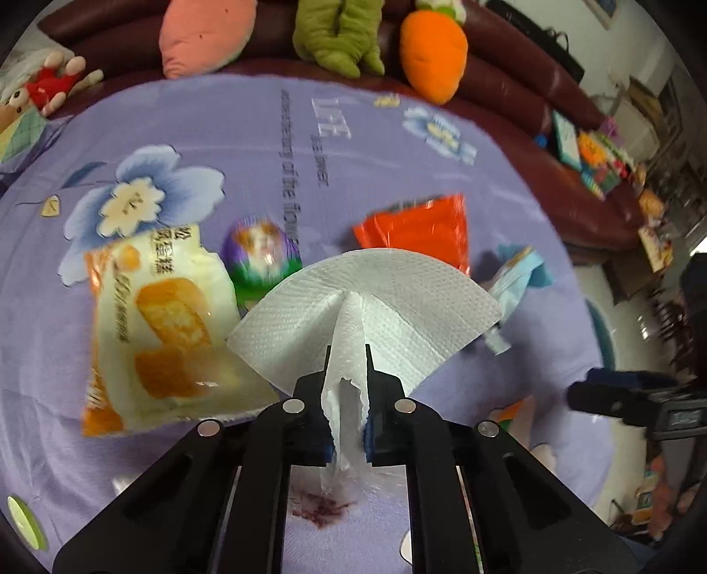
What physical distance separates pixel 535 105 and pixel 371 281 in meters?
1.41

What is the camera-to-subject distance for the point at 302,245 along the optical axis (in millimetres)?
196

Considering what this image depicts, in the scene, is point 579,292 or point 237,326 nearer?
point 237,326

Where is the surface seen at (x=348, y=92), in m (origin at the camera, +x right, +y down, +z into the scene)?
(0.004, -0.299, 0.341)

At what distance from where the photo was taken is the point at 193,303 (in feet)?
0.39

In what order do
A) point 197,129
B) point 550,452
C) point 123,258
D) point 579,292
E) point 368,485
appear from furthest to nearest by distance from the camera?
point 579,292 > point 197,129 > point 550,452 > point 368,485 > point 123,258

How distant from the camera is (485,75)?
0.70 metres

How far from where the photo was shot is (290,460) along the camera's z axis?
0.06 m

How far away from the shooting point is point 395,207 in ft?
0.79

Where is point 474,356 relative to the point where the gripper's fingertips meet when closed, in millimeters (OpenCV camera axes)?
(102, 20, 61)

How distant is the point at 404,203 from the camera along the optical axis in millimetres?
248

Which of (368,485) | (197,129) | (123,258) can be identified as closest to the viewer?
(123,258)

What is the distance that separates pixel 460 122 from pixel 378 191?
331 millimetres

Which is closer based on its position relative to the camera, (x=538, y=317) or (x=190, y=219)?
(x=190, y=219)

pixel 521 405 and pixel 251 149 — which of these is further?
pixel 251 149

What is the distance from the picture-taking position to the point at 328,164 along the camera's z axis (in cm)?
24.5

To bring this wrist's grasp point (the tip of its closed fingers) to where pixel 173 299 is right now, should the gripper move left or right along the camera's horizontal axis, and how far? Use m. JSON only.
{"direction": "left", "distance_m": 0.084}

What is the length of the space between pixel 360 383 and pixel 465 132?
48.4 cm

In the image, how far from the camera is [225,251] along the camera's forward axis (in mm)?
165

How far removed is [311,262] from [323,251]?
13 millimetres

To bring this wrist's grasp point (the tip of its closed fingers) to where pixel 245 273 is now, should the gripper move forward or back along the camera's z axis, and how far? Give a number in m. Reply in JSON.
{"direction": "forward", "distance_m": 0.026}

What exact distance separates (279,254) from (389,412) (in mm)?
119

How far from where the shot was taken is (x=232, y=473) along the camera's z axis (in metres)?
0.06

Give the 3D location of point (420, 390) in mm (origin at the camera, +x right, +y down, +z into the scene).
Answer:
(50, 70, 168)

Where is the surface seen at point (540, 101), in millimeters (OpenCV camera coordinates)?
(944, -896, 819)

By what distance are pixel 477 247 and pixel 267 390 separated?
0.744 feet

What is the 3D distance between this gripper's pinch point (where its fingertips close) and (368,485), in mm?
85
